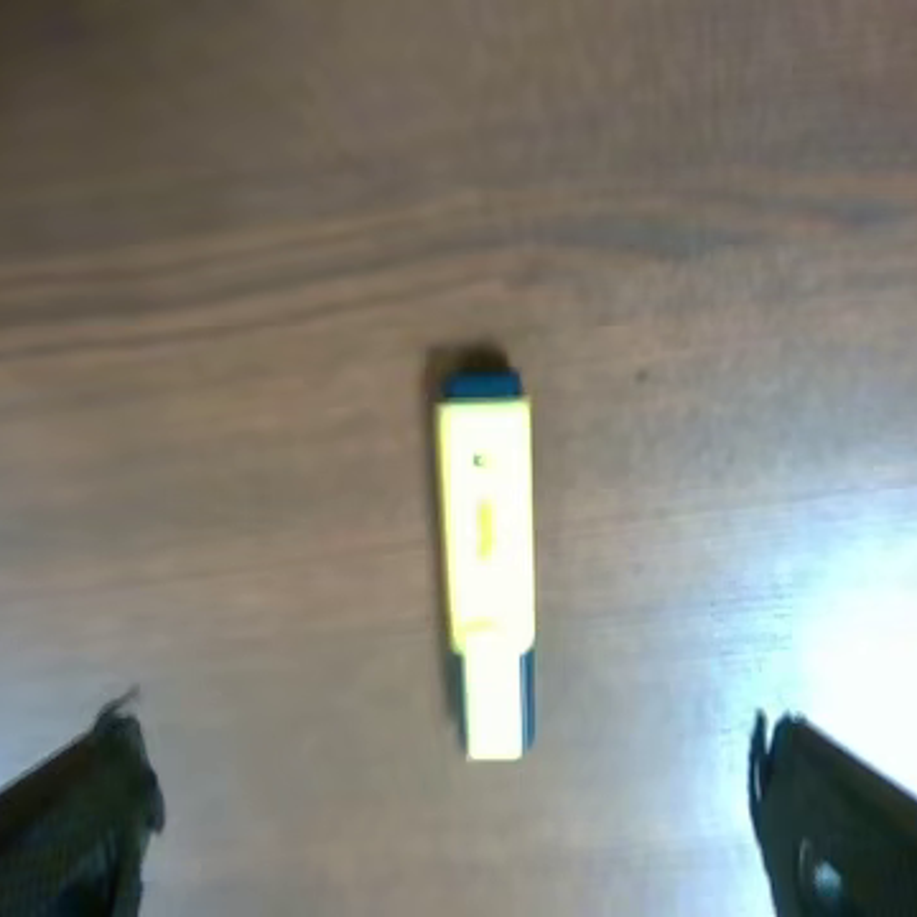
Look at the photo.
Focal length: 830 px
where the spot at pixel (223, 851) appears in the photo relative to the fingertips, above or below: below
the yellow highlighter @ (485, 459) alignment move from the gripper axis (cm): 0.7 right, 2.6 down
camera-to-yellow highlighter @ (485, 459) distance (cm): 23.2
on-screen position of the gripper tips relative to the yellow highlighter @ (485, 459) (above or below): below
